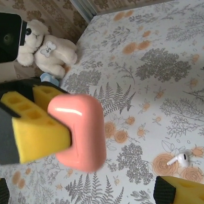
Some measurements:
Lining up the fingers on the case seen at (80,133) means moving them 0.0 inches to the left and 0.3 inches up.
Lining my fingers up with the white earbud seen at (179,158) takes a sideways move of 6.1 inches to the right.
